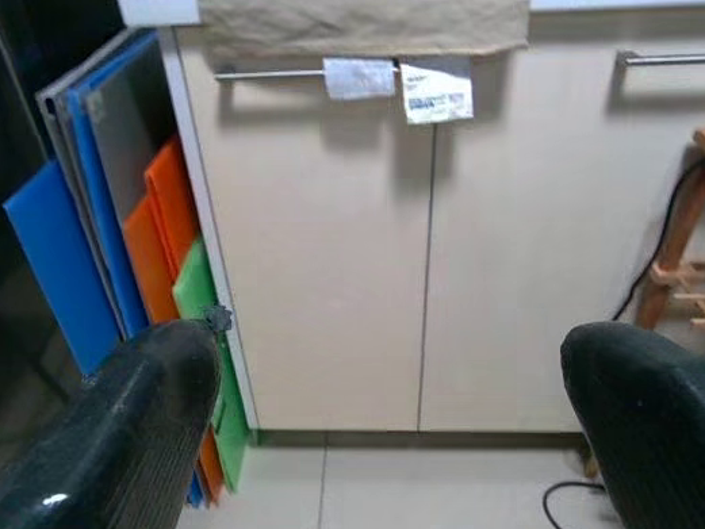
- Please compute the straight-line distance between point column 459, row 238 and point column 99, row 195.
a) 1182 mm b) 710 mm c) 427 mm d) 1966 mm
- c
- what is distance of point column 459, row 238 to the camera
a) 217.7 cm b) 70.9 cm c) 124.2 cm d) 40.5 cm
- b
